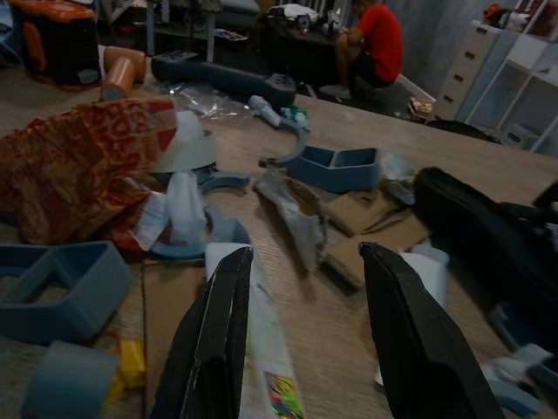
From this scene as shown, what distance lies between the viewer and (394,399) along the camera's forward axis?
79mm

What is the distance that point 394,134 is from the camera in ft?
1.754

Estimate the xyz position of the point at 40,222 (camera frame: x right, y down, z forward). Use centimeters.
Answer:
(-15.6, 0.9, 23.4)

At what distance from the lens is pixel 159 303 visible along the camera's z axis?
21.7 cm

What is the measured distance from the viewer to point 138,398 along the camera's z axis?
0.176 metres

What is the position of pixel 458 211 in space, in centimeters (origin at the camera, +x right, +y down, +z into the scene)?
(15.5, 0.3, 30.5)

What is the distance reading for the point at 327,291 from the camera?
0.259m

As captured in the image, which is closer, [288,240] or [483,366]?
[483,366]

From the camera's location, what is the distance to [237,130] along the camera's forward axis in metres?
0.439

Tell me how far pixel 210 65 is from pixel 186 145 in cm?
25.0

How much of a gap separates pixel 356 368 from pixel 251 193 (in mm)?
181

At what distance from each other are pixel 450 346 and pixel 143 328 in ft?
0.592

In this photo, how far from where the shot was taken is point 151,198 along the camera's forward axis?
26.1 cm

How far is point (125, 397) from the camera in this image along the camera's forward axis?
6.90 inches

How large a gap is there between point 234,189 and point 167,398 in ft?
0.921

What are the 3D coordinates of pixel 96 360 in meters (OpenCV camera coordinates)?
(-0.081, 0.068, 0.159)

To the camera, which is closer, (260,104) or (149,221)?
(149,221)

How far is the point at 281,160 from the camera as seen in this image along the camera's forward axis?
346mm

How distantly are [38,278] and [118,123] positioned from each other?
104 millimetres

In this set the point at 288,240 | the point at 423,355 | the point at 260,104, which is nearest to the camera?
the point at 423,355

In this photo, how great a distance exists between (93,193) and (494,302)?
29.9 cm

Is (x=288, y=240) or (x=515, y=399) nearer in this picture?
(x=515, y=399)

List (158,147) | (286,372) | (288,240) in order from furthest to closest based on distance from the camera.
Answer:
(288,240), (158,147), (286,372)
